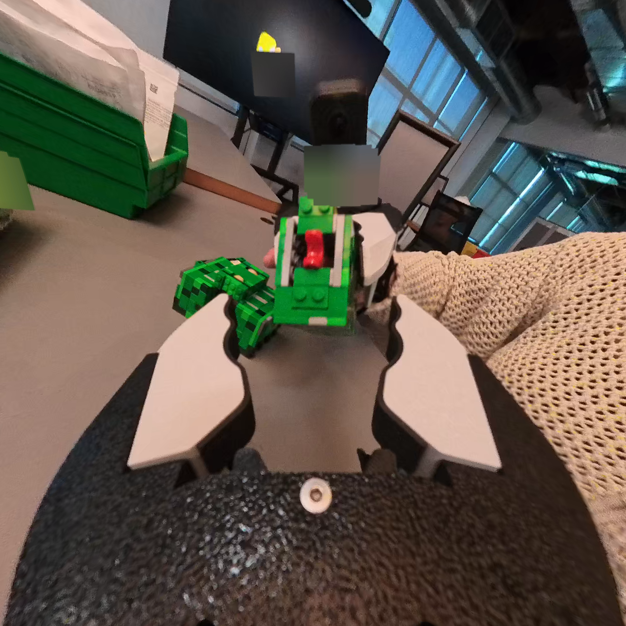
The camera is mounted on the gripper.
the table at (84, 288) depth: 25 centimetres
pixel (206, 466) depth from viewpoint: 6 centimetres
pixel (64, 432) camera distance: 16 centimetres
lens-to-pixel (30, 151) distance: 31 centimetres
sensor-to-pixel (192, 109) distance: 306 centimetres
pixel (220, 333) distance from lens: 10 centimetres
